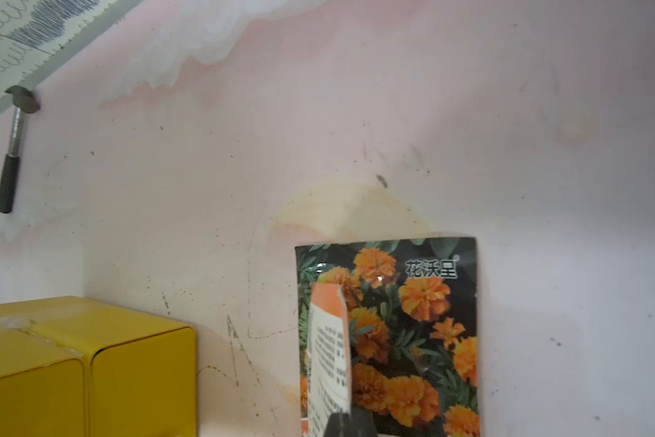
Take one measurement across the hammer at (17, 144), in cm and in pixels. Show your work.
True size ≈ 14.6 cm
Endpoints: (13, 200), (23, 87)
Size in the image = √((23 - 13)² + (200 - 87)²) = 113 px
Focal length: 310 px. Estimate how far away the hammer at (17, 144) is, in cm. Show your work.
Depth = focal length × true size / size in the image = 310 × 14.6 / 113 = 40.1 cm
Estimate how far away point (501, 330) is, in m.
0.15
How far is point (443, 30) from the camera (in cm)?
16.1
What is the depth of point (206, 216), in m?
0.25
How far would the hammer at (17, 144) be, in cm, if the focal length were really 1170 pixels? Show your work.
Depth = focal length × true size / size in the image = 1170 × 14.6 / 113 = 151.2 cm
